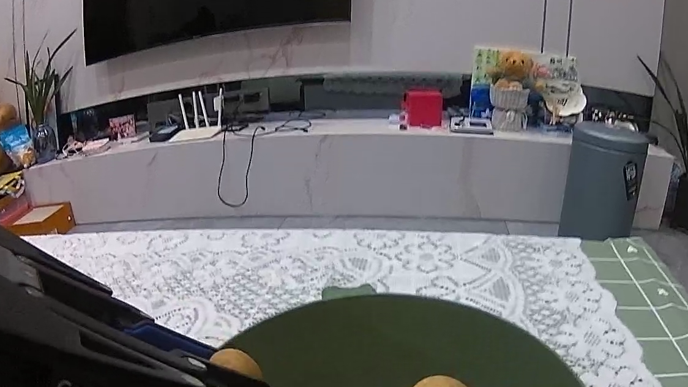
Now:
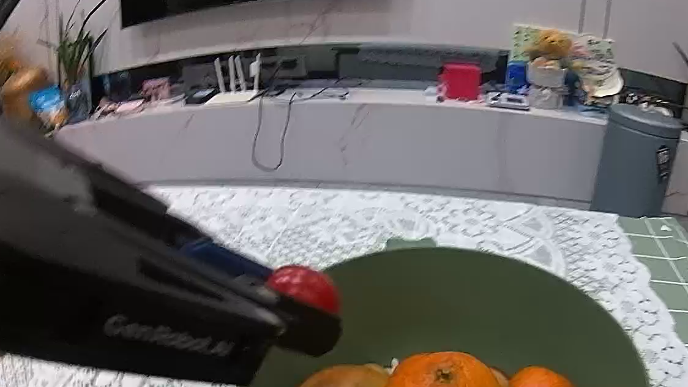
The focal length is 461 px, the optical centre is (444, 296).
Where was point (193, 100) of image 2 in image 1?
[157, 137]
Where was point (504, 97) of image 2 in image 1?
[468, 122]
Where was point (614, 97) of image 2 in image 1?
[579, 115]
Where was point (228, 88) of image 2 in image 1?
[192, 124]
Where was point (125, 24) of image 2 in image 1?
[90, 60]
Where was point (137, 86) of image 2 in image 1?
[103, 123]
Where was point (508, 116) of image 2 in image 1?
[472, 141]
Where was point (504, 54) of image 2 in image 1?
[467, 78]
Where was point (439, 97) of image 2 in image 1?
[401, 125]
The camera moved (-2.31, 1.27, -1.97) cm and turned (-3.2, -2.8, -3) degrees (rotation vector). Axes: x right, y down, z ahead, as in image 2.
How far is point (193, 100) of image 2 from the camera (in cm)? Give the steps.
Same point in image 1: (157, 137)
Lens distortion: too large to triangulate
Depth ≈ 151.8 cm
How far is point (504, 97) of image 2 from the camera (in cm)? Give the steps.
Same point in image 1: (468, 122)
Lens distortion: too large to triangulate
Depth ≈ 155.5 cm
